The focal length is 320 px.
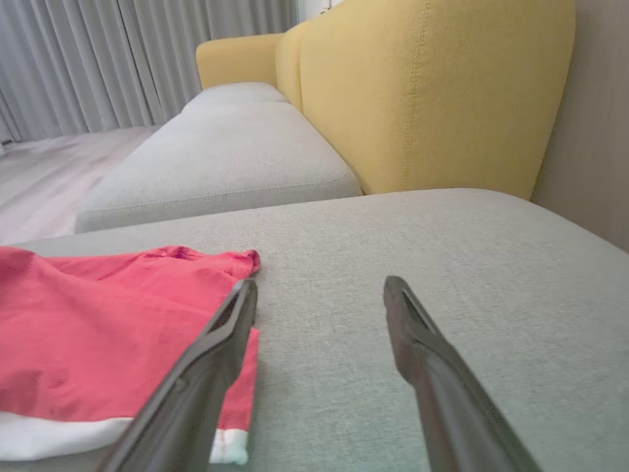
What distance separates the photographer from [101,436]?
149mm

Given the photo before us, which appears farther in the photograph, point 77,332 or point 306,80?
point 306,80

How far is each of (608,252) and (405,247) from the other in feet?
0.674

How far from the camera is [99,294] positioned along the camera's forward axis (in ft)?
0.665

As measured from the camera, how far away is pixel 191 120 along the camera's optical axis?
3.659 ft

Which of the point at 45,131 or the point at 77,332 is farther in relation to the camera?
the point at 45,131

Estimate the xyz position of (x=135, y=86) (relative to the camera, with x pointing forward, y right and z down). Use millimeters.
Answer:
(3171, -1703, -1421)

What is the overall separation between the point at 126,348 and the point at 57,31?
3.912m

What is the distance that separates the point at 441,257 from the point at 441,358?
24.0 cm

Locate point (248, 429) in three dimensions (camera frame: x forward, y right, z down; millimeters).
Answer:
(165, -35, 104)

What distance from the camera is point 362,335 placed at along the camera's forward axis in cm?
21.5

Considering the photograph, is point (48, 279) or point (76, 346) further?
point (48, 279)

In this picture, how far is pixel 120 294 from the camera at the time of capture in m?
0.203

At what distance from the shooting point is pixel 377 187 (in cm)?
67.4

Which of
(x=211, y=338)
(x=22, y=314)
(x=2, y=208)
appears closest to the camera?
(x=211, y=338)

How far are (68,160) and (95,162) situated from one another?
304 millimetres

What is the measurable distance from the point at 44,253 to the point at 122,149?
2486mm

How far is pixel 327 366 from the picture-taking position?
0.642ft

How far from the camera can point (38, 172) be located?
2.123 m

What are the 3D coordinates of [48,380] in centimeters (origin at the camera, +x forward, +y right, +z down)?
(16.7, -14.6, 7.9)

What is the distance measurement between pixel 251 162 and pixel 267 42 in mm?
2248

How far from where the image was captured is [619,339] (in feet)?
0.682

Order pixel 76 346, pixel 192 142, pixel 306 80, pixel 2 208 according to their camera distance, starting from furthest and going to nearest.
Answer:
pixel 2 208, pixel 306 80, pixel 192 142, pixel 76 346
